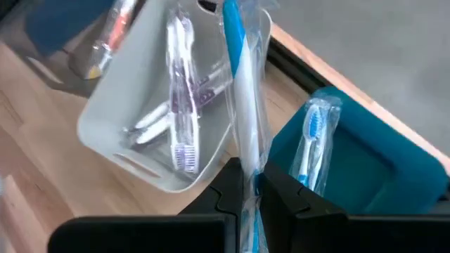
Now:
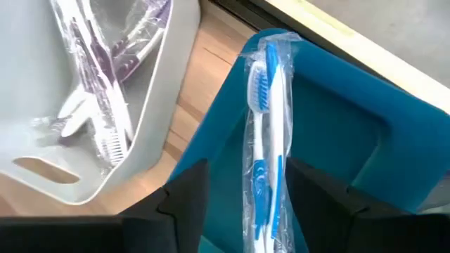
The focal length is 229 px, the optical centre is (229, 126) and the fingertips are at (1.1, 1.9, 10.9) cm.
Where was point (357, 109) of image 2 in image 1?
[374, 154]
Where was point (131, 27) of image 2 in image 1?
[212, 70]
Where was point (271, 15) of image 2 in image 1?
[318, 80]
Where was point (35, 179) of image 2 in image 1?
[135, 170]
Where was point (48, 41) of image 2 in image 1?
[145, 72]
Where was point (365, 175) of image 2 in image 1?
[377, 203]
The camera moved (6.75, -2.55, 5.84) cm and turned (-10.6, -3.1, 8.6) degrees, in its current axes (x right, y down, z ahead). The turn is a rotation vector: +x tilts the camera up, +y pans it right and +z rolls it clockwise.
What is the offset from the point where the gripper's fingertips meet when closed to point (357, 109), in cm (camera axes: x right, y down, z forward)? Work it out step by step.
Same point in image 1: (374, 154)
Lens distortion: small
With the camera's turn undone = (374, 154) rotated by (10.6, 3.1, -8.6) degrees = (392, 88)
Disparity in x = 392 − 357 = 35 px
Pixels from centre = 392 − 229 = 163 px
Depth = (focal length × move right − pixels from centre × move ahead) ÷ disparity = (229 × 6.75 − 163 × 5.84) ÷ 35 = (1545.75 − 951.92) ÷ 35 = 593.83 ÷ 35 = 17.0 cm
Right of the camera ≈ 9.6 cm
Down from the camera ≈ -1.2 cm
Offset = (right, down, depth) − fingertips = (9.6, -1.2, 17.0) − (1.1, 1.9, 10.9) = (8.5, -3.1, 6.1) cm
Would closing now pinch that exact spot? no
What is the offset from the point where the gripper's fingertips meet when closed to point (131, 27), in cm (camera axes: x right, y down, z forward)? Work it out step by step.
Same point in image 1: (212, 70)
Lens distortion: small
With the camera's turn undone = (212, 70) rotated by (10.6, 3.1, -8.6) degrees = (212, 25)
Disparity in x = 212 − 131 = 81 px
Pixels from centre = 212 − 229 = -17 px
Depth = (focal length × move right − pixels from centre × move ahead) ÷ disparity = (229 × 6.75 − (-17) × 5.84) ÷ 81 = (1545.75 − (-99.28)) ÷ 81 = 1645.03 ÷ 81 = 20.3 cm
Right of the camera ≈ -8.9 cm
Down from the camera ≈ -9.0 cm
Offset = (right, down, depth) − fingertips = (-8.9, -9.0, 20.3) − (1.1, 1.9, 10.9) = (-10.0, -10.9, 9.4) cm
Would closing now pinch that exact spot? no
